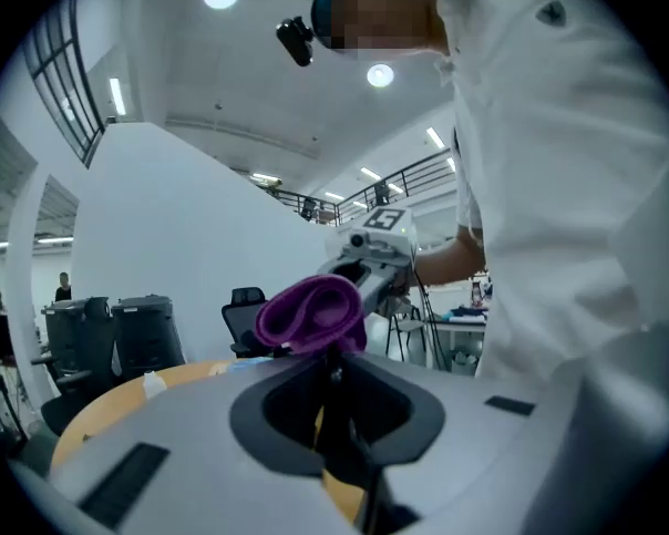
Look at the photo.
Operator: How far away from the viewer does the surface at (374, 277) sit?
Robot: About 19.3 centimetres.
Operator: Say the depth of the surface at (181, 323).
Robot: It's roughly 148.5 centimetres from the lens.
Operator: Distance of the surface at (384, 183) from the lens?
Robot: 422.0 centimetres, roughly.
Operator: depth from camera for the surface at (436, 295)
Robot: Looks like 164.5 centimetres.
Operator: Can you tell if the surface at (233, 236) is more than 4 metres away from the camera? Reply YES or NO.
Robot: NO
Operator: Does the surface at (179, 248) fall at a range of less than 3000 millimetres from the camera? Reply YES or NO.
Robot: YES
